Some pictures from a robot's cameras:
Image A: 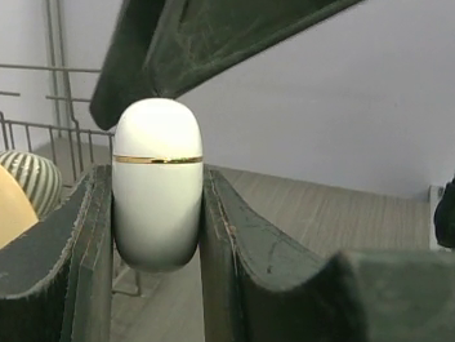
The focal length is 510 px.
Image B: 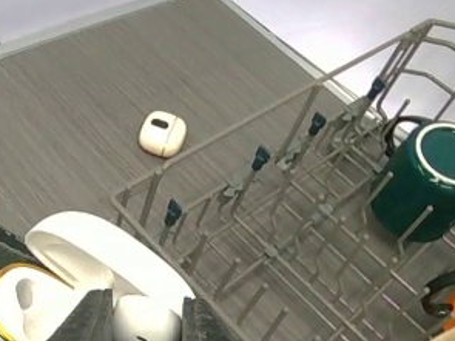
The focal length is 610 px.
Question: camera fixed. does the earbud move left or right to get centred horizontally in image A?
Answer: Right

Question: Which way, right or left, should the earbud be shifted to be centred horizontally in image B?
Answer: Right

